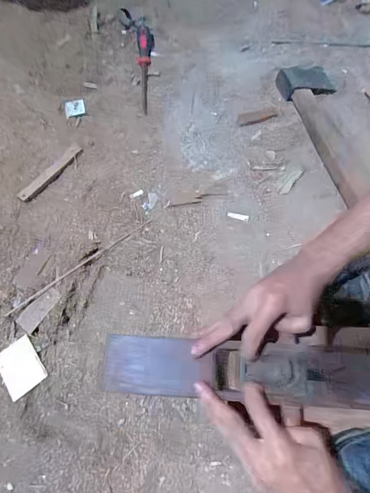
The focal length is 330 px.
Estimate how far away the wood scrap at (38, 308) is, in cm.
51.4
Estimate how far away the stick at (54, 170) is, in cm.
61.0
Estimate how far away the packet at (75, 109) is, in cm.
66.5
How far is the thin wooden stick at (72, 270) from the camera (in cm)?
54.4
